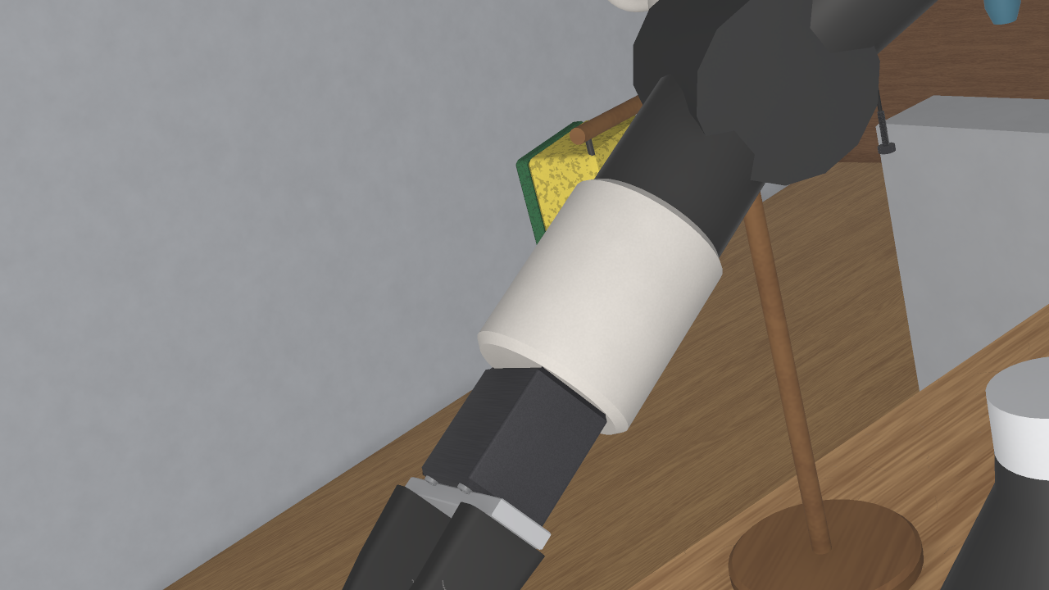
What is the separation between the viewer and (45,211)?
103.25 inches

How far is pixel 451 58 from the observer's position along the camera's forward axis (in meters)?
3.294

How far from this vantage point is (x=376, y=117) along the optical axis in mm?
3153

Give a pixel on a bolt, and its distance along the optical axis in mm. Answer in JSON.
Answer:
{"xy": [886, 145], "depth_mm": 734}

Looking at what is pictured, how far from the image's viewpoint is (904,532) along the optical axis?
0.780 metres

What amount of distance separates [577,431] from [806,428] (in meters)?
0.363

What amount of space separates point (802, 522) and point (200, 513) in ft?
7.572

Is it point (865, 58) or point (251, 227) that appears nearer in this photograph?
point (865, 58)

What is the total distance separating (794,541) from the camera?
2.625ft

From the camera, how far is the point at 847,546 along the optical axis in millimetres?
781

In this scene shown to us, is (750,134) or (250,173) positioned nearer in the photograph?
(750,134)

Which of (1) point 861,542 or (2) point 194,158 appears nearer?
(1) point 861,542

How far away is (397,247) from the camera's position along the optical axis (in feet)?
10.593

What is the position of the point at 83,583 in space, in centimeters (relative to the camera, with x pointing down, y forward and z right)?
(59.5, 274.7, -91.2)

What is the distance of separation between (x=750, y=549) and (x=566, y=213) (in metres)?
0.419

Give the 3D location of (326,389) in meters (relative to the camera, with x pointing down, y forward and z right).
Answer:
(0.222, 3.123, -0.465)

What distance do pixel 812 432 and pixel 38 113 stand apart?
1.693 m

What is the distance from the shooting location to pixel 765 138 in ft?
1.482
